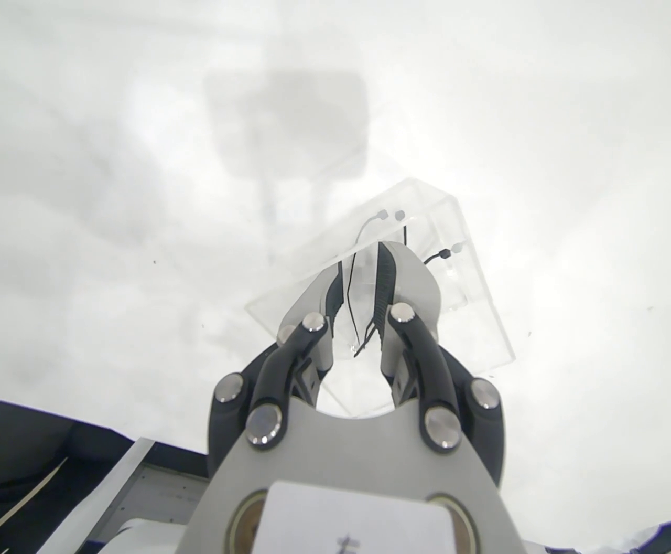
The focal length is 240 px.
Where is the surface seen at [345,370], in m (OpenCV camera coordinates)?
(-0.007, 0.085, 0.176)

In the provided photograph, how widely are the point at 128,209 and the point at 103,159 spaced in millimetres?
23

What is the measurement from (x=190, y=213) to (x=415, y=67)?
0.12 m

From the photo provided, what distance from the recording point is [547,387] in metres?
0.19

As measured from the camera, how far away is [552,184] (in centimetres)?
11.8

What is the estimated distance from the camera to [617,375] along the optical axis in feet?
0.61

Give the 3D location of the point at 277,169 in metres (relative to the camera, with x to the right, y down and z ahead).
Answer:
(-0.037, -0.043, 0.112)

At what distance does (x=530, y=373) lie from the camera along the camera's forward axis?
7.21 inches

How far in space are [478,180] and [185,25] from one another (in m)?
0.14

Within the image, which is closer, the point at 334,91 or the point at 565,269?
the point at 334,91

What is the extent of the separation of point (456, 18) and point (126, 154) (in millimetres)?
152

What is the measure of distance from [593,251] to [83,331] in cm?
32.2

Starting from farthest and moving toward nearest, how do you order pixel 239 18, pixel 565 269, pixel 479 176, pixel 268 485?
pixel 565 269 > pixel 479 176 > pixel 239 18 > pixel 268 485

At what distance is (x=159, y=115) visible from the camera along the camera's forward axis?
3.98 inches

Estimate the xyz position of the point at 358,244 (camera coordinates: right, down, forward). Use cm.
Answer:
(0.2, -0.8, 12.9)

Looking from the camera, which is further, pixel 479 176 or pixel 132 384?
pixel 132 384

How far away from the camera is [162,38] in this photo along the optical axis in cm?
9.0

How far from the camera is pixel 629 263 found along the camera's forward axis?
5.50 inches

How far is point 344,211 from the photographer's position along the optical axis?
0.399ft

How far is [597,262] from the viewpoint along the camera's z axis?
139 mm

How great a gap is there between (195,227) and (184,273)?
1.24 inches

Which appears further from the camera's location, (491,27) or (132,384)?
(132,384)

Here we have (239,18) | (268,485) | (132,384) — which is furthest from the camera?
(132,384)
